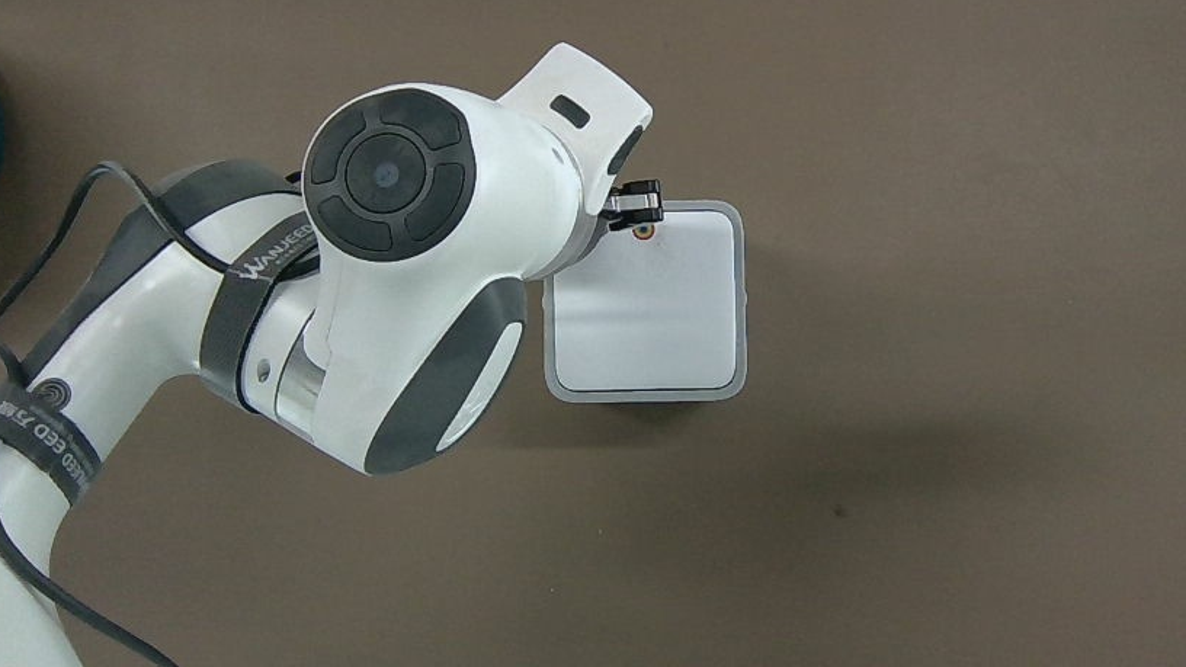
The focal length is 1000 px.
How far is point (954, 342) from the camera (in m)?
0.85
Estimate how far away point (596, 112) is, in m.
0.52
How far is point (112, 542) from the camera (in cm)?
83.0
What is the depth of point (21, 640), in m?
0.35
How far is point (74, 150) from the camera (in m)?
0.88
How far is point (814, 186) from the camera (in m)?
0.87
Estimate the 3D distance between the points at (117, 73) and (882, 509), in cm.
76.7
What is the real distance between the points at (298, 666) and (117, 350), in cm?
50.0
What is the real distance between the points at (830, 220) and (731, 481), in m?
0.24
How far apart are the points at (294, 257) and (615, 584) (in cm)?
50.1
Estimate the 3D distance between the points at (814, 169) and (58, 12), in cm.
68.5
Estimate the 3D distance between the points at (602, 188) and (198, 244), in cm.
19.7
